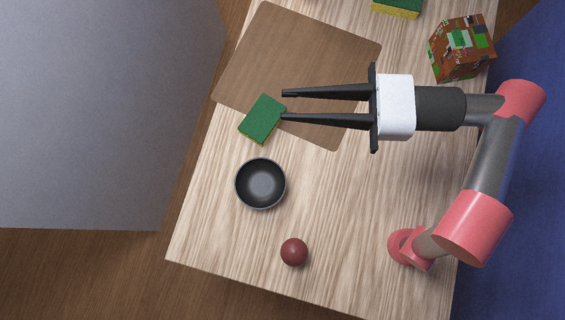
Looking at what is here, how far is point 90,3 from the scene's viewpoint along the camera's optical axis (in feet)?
2.237

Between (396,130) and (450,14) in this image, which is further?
(450,14)

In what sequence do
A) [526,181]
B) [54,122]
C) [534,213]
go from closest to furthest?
[54,122], [534,213], [526,181]

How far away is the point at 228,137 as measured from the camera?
74.7 cm

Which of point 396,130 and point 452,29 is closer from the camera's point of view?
point 396,130

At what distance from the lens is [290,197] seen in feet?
2.335

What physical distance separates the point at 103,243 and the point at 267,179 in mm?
963

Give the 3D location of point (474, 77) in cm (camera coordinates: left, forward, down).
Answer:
(-44.1, 75.4, -18.9)

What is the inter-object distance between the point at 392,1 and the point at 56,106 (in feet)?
2.528

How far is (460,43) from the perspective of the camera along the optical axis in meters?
0.677

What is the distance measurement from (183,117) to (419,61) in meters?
0.869

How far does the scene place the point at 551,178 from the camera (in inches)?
27.11

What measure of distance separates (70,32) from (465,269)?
112.7cm

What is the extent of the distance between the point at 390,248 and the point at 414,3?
0.560m

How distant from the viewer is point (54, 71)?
636 millimetres

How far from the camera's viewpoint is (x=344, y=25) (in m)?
0.800

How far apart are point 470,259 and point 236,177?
0.467 metres

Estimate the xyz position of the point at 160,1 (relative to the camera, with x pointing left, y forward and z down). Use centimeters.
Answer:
(34.4, 92.2, -44.7)

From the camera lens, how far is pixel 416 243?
1.723 ft

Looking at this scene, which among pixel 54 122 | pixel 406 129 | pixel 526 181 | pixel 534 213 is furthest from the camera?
pixel 526 181

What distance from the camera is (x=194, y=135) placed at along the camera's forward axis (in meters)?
1.410

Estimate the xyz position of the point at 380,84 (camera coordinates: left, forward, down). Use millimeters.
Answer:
(-123, 413, -95)
